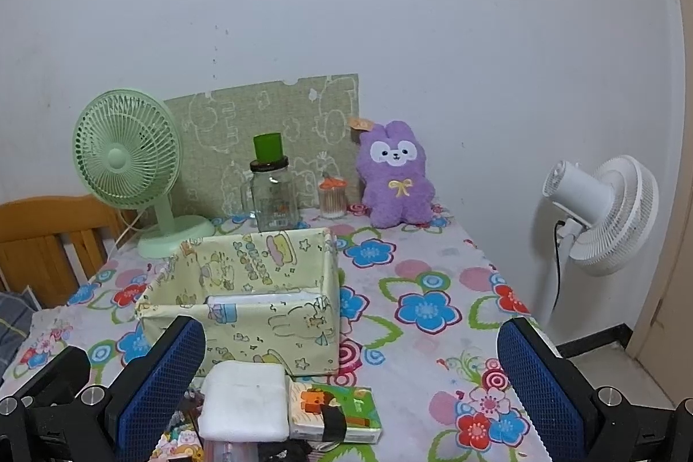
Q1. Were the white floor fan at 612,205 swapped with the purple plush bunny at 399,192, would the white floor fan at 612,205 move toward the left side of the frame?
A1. yes

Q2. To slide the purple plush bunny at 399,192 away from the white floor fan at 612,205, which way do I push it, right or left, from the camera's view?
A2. left

